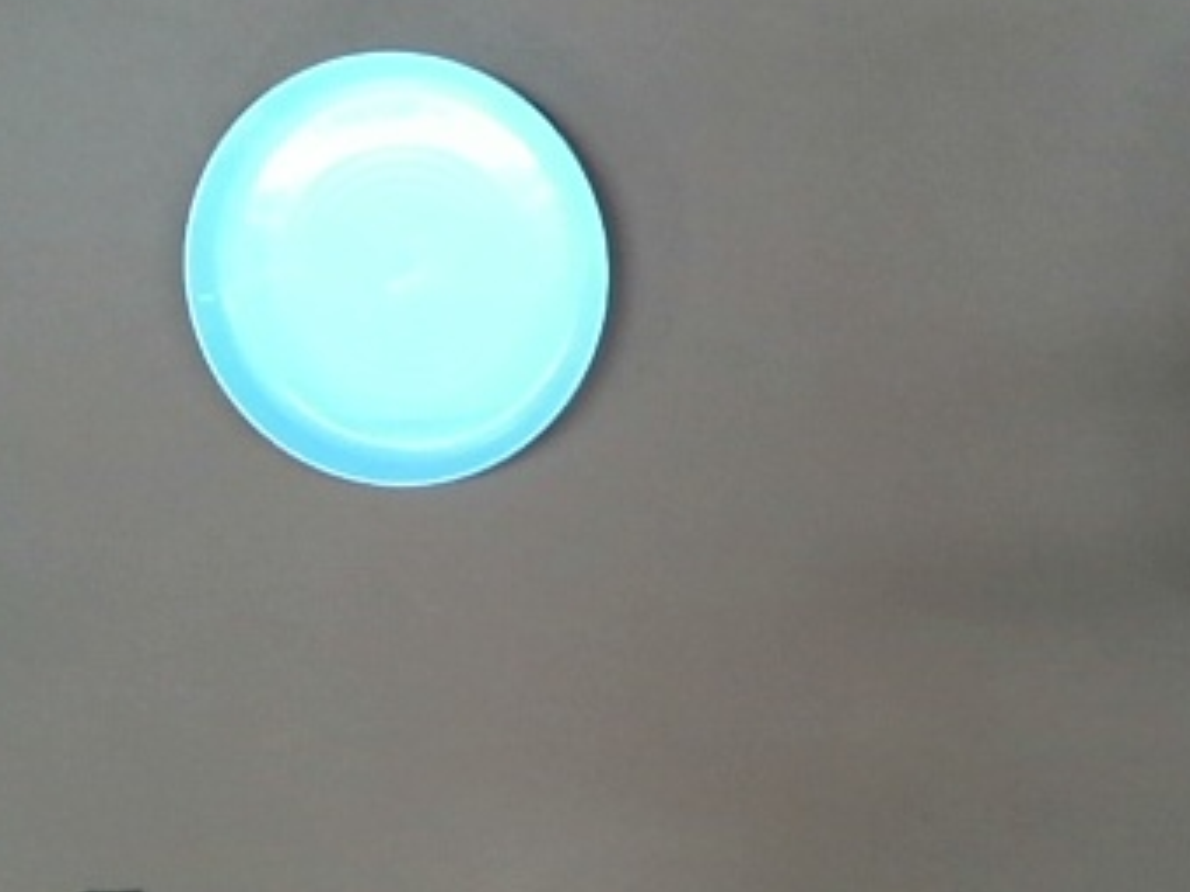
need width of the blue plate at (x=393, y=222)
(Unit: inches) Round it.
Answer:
The breadth of the blue plate at (x=393, y=222) is about 7 inches.
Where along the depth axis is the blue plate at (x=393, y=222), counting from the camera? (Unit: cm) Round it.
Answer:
Measured from the camera, the blue plate at (x=393, y=222) is 59 centimeters away.
